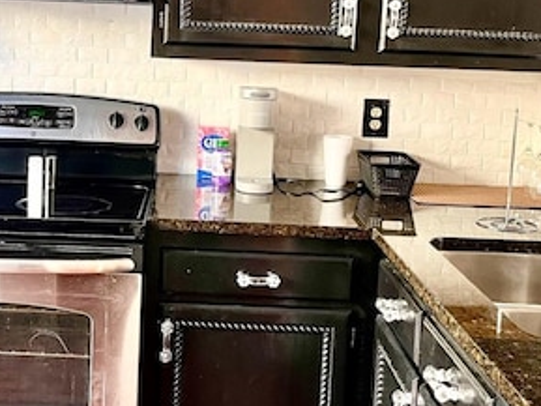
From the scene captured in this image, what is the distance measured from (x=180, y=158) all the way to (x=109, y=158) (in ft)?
0.77

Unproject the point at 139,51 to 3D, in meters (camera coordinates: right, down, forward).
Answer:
(-0.40, -0.46, 2.74)

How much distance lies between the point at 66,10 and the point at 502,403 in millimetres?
1820

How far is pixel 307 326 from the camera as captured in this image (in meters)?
2.32

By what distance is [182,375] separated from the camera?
2331mm

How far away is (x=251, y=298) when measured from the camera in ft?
7.56

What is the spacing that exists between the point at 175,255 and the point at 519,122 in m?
1.22

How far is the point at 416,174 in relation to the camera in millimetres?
2598

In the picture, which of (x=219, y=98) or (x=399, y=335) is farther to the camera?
(x=219, y=98)

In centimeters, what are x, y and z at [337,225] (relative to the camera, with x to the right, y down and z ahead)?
(16, 5, 229)

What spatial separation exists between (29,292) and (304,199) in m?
0.83

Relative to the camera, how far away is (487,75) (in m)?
2.82

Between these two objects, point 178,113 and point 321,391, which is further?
point 178,113

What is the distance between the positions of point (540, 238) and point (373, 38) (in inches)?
26.8

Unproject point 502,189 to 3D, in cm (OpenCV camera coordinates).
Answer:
(69, -4, 283)

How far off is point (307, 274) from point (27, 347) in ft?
2.37

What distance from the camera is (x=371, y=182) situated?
2616 mm

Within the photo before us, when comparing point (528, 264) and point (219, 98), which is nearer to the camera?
point (528, 264)

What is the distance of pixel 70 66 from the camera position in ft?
8.95

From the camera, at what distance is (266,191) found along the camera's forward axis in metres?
2.61

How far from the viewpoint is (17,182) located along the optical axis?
2.68 meters
